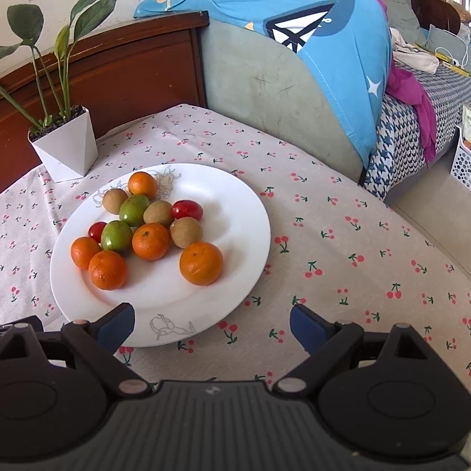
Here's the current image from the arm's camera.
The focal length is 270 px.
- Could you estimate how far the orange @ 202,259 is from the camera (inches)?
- The depth is 7.5 in.
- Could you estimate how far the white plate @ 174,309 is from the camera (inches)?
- The depth is 7.5 in.
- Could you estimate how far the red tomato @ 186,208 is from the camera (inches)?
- The depth is 9.0 in.
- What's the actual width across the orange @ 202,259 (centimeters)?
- It measures about 3.2 cm.
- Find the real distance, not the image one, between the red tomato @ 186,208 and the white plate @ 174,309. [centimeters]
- I'd say 8.7 cm.
